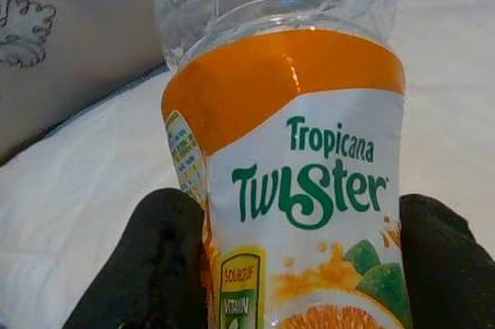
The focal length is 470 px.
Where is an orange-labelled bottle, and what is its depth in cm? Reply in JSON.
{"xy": [307, 245], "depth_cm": 7.0}
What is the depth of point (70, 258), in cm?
29.9
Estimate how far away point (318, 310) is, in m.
0.067
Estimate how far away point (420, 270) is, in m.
0.077
